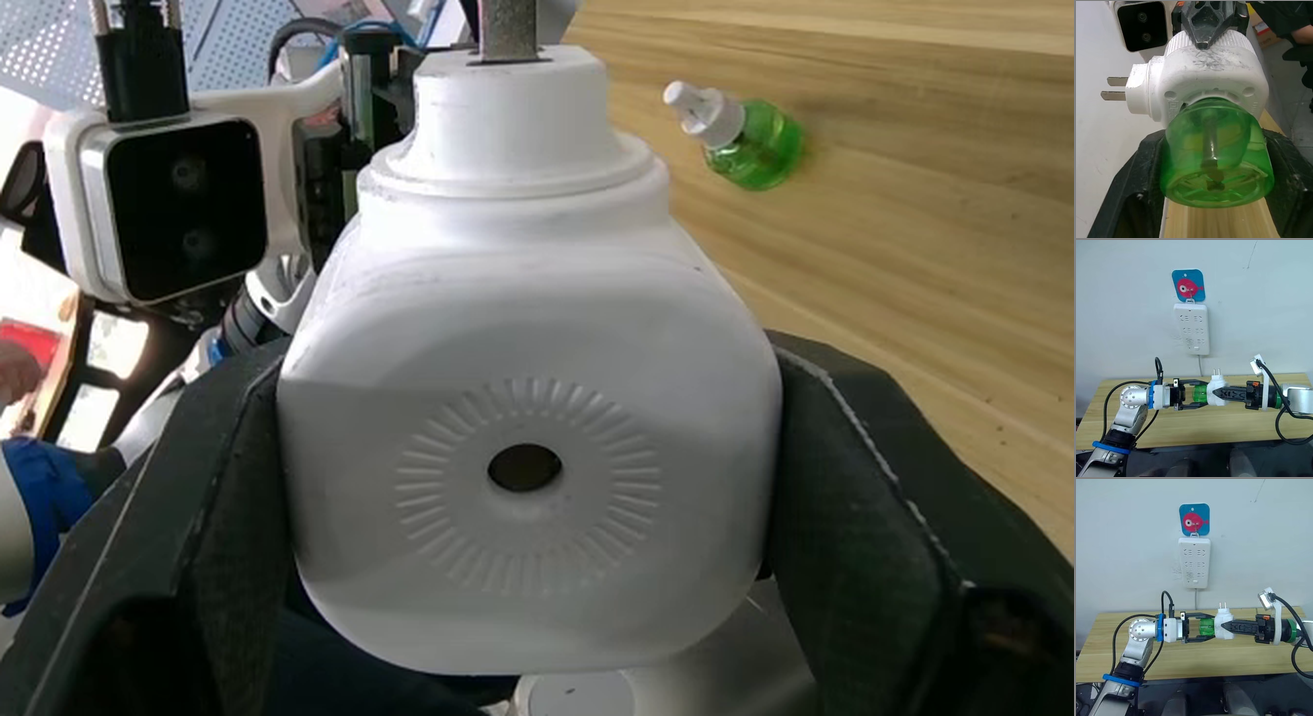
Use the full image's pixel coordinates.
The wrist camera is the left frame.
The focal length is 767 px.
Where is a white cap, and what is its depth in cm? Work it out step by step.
Location: (710, 114)
Edge pixels: (668, 86), (738, 135)
Span in the image = √((738 - 668)² + (135 - 86)²) = 85 px
Real span ≈ 4.6 cm
Depth = focal length · real span / span in the image = 767 · 4.6 / 85 = 41.5 cm
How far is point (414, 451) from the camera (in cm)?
8.2
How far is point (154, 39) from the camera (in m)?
0.180
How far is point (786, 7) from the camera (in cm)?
45.1
